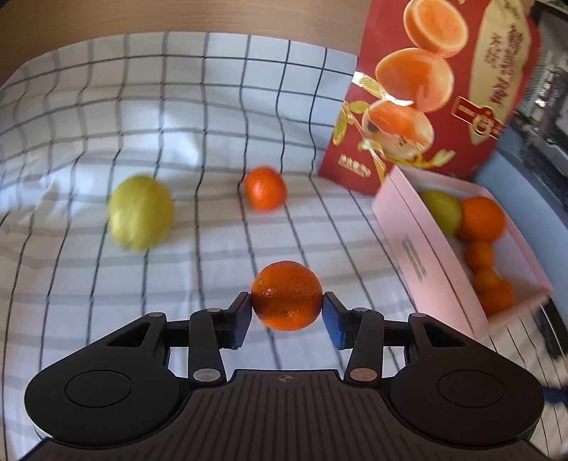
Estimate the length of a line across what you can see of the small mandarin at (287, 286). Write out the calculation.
Actual span ≈ 3.9 cm
Edges: (282, 331), (290, 261)
Span in the image = √((290 − 282)² + (331 − 261)²) = 70 px
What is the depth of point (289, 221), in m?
0.272
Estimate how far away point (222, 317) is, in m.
0.102
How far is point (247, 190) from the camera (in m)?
0.254
